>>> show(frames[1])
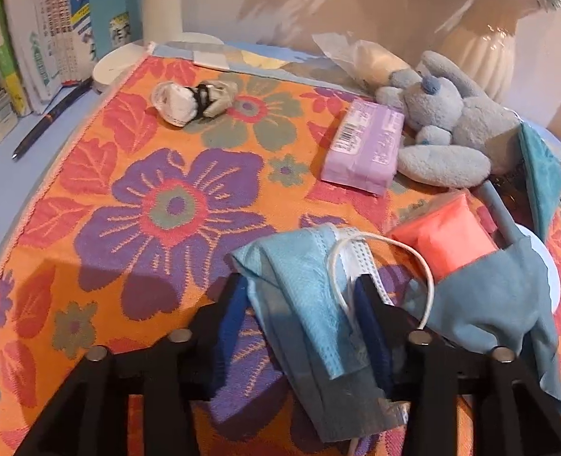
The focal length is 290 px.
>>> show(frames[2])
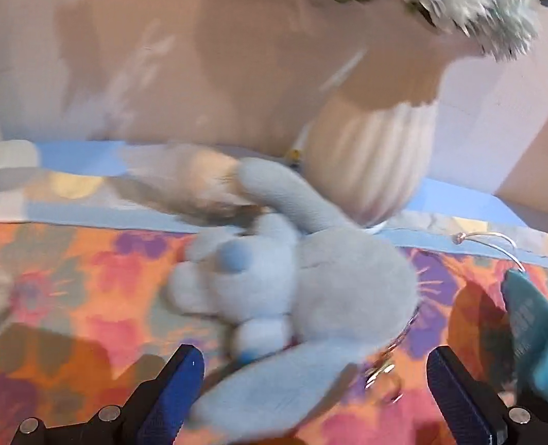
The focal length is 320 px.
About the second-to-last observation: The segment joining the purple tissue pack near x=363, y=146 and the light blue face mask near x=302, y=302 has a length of 4.2 in.
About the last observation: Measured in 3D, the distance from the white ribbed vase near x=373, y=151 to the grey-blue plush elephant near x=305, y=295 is 3.9 in.
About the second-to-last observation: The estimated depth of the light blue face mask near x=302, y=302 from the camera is 4.2 in.
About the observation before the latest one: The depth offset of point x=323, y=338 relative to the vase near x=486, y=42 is -3.2 in.
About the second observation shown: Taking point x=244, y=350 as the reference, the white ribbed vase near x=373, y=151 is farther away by 1.7 in.
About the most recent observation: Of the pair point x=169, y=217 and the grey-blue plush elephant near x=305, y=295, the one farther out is point x=169, y=217.
